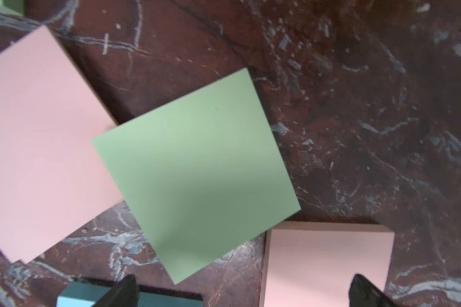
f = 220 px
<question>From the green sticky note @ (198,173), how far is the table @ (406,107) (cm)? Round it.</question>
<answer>13</answer>
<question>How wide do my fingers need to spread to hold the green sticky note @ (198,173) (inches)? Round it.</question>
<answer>3</answer>
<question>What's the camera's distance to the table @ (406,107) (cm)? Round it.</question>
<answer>13</answer>
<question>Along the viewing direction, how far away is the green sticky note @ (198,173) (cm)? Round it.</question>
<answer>11</answer>
